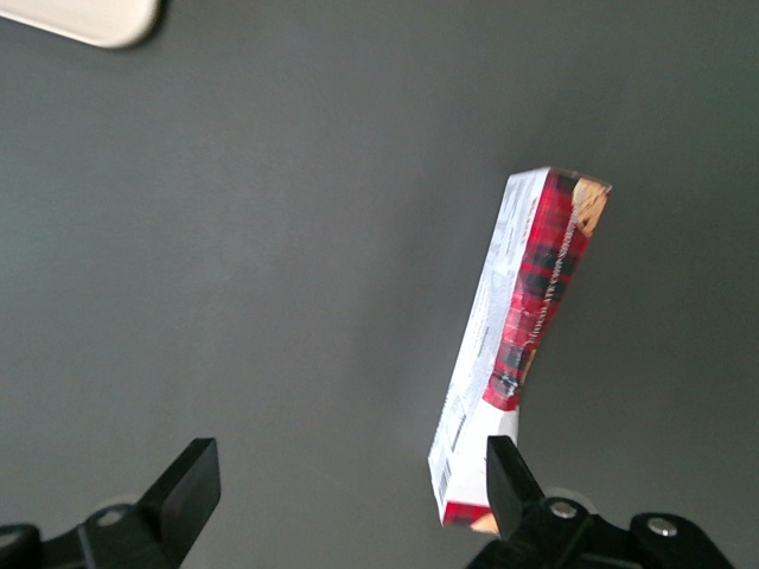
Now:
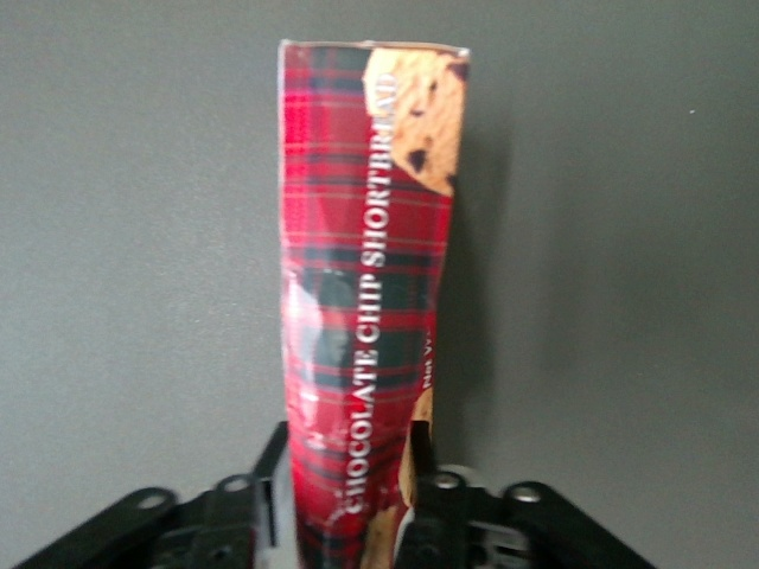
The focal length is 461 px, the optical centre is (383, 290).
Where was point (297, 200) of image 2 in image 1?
[537, 227]
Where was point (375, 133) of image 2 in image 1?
[573, 210]
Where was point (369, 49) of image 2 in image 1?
[577, 179]
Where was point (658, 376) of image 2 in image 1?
[629, 338]
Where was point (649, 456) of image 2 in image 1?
[614, 379]
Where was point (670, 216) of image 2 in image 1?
[654, 258]
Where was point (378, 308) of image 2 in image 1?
[557, 272]
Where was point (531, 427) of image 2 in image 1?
[560, 352]
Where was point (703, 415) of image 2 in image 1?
[645, 362]
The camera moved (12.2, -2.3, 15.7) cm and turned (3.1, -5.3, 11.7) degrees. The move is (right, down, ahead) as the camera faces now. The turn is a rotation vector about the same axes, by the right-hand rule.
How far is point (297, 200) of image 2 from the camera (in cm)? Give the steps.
In image 1: (537, 227)
Lens distortion: small
Corrected for the turn = (537, 227) rotated by (-3.1, 5.3, -11.7) degrees = (570, 215)
Disparity in x = 570 - 297 = 273 px
Pixels from centre = 570 - 383 = 187 px
Depth = (focal length * move right - pixels from centre * move ahead) / disparity = (461 * 12.2 - 187 * 15.7) / 273 = (5624.2 - 2935.9) / 273 = 2688.3 / 273 = 9.8 cm
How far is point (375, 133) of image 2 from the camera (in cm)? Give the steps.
In image 1: (573, 210)
Lens distortion: small
Corrected for the turn = (573, 210) rotated by (-3.1, 5.3, -11.7) degrees = (604, 190)
Disparity in x = 604 - 375 = 229 px
Pixels from centre = 604 - 383 = 221 px
Depth = (focal length * move right - pixels from centre * move ahead) / disparity = (461 * 12.2 - 221 * 15.7) / 229 = (5624.2 - 3469.7) / 229 = 2154.5 / 229 = 9.4 cm
